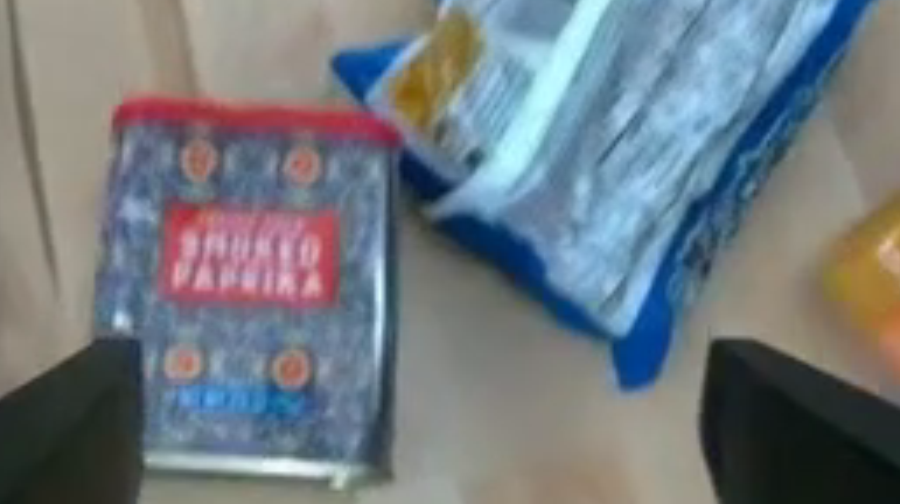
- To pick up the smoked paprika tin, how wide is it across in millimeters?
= 63
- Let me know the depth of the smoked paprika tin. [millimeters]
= 241
